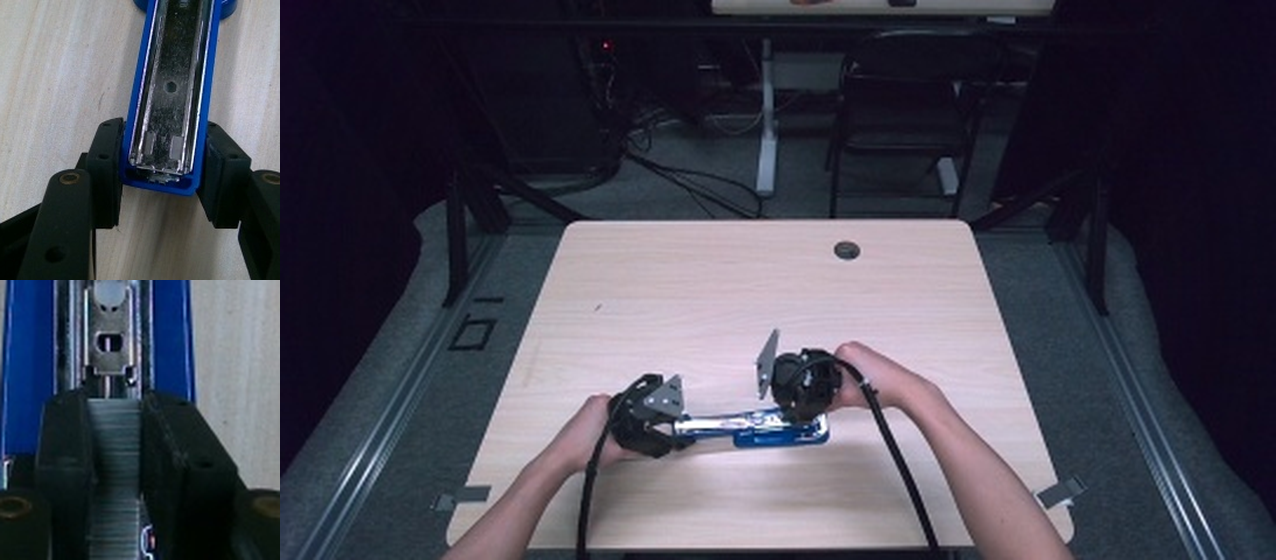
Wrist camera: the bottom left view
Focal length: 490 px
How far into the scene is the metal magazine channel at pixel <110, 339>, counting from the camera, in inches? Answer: 3.9 in
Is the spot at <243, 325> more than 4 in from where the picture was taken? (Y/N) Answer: Y
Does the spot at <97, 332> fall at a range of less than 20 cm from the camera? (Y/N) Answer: Y
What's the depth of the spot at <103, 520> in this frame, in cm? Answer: 9.8 cm
